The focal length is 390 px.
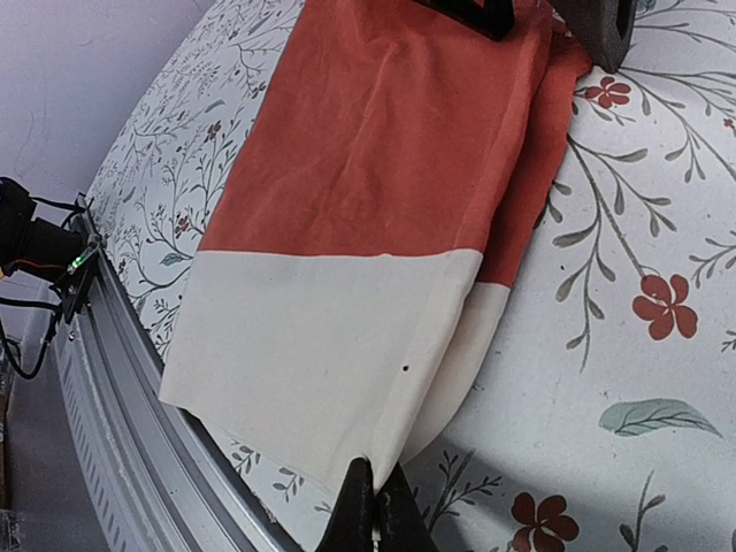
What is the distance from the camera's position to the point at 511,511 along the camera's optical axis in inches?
3.26

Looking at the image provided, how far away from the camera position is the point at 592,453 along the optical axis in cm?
7.8

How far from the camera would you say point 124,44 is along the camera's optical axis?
456 millimetres

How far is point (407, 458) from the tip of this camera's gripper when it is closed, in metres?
0.012

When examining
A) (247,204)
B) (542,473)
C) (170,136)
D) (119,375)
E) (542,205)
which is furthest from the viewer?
(170,136)

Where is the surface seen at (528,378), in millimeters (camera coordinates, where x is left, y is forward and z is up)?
(-41, 93, -27)

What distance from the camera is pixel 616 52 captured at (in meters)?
0.093

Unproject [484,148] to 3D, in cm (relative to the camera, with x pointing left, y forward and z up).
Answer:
(-3.7, 11.7, 4.0)

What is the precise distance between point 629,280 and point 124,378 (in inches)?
10.30

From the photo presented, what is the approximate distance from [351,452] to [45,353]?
17.63 inches

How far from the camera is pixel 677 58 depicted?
0.093 metres

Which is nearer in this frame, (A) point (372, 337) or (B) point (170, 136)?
(A) point (372, 337)

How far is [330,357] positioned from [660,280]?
0.103m

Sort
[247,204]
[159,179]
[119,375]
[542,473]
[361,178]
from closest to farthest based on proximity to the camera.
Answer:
[542,473] → [361,178] → [247,204] → [119,375] → [159,179]

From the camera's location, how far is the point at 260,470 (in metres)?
0.129

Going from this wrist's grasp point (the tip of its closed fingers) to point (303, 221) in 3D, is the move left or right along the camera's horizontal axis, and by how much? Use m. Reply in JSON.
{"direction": "left", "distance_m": 0.028}

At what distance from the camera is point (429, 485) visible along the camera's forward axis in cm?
9.7

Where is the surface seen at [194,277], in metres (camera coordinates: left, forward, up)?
(0.087, 0.182, -0.002)

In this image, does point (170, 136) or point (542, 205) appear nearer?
point (542, 205)

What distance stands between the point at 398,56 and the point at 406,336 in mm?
118

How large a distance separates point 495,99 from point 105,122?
0.614 meters

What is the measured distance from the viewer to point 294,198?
0.161 m

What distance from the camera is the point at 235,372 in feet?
0.493

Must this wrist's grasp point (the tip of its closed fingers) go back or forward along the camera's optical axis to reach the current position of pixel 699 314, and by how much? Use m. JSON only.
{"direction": "back", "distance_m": 0.020}

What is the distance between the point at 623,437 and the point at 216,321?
0.159 m

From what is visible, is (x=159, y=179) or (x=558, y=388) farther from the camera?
(x=159, y=179)

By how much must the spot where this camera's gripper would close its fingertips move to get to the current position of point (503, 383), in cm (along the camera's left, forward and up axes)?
(-3.4, 0.3, 2.3)
